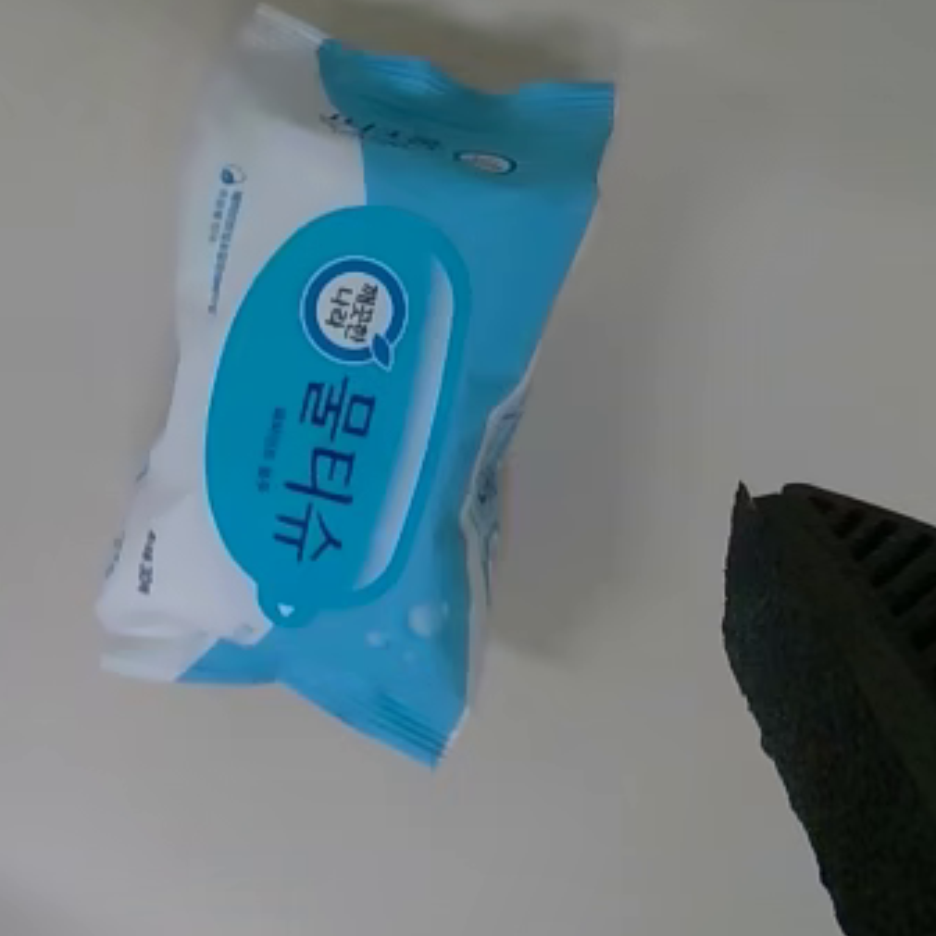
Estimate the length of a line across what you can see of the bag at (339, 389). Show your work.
True size ~ 13.4 cm
Edge pixels: (266, 681), (422, 61)
Size in the image = sqrt((422 - 266)**2 + (681 - 61)**2) = 639 px
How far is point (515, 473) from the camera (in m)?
0.266
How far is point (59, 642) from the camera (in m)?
0.284
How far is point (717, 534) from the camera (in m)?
0.264
